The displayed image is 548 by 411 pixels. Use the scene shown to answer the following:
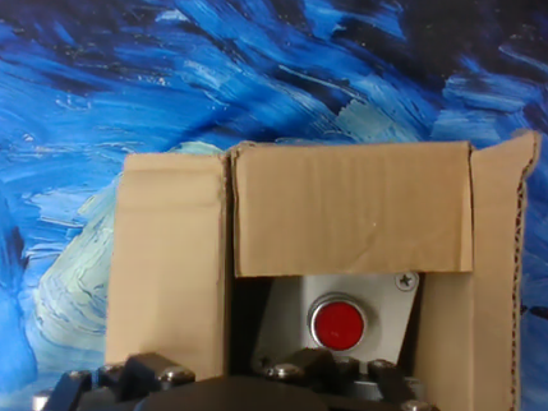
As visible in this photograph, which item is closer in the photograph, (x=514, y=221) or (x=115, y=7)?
(x=514, y=221)

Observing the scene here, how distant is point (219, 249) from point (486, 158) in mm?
122

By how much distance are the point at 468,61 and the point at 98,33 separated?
248mm

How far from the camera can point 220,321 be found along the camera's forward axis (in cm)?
25.1

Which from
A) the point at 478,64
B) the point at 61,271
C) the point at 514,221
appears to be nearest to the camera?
the point at 514,221

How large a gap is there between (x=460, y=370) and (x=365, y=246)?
0.067m

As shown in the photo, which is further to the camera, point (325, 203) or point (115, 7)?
point (115, 7)

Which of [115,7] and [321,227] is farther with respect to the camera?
[115,7]

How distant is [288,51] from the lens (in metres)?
0.386

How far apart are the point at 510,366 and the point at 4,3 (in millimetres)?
362

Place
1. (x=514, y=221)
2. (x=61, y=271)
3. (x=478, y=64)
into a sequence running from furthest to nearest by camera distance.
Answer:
(x=478, y=64) > (x=61, y=271) > (x=514, y=221)

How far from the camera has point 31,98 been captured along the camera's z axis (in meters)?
0.372

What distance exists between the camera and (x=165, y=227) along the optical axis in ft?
0.824

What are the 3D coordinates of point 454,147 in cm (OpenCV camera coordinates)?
(8.0, -2.6, 26.3)

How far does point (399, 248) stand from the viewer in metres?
0.259

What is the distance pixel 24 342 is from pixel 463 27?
354mm

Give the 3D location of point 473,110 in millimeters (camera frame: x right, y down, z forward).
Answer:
(133, -64, 396)

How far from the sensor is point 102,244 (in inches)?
14.12

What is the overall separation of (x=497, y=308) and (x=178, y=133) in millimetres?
223

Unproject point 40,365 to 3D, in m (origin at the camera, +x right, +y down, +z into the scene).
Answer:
(-0.147, 0.101, 0.359)

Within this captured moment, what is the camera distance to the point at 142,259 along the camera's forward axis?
9.83 inches

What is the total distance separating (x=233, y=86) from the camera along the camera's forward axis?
38.2cm

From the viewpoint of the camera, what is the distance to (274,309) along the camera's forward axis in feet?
0.983
